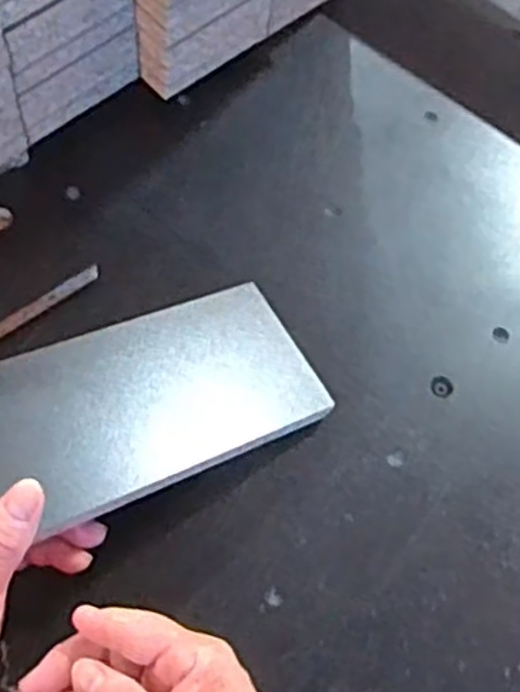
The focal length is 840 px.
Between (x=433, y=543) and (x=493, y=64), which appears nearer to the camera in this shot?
(x=433, y=543)

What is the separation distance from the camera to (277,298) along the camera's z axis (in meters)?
0.513

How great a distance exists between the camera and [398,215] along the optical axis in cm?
55.1

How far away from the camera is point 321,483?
463mm

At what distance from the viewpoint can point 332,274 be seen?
20.76 inches

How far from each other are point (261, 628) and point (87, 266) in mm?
234

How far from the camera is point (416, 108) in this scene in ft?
1.939

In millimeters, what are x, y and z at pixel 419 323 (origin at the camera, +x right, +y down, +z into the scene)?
(96, -13, 518)

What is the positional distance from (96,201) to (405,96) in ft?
0.743

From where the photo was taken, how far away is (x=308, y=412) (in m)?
0.461

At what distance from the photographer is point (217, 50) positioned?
557 mm

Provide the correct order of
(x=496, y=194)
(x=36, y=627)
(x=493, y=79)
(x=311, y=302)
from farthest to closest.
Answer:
(x=493, y=79), (x=496, y=194), (x=311, y=302), (x=36, y=627)

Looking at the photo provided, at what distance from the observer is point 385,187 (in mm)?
560

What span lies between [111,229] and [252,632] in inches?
10.08

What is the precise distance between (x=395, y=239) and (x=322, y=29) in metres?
0.178

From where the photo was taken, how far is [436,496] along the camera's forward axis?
0.469m

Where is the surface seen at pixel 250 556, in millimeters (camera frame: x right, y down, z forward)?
(-6, 112, 444)

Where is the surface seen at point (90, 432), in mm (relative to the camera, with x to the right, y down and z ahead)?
(-86, 44, 416)

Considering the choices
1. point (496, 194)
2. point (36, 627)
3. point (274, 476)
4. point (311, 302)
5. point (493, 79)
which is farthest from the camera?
point (493, 79)

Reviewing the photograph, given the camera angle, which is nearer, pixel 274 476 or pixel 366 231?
pixel 274 476

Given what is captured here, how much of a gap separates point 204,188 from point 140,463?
0.207m

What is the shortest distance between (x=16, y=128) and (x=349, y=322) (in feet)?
0.774
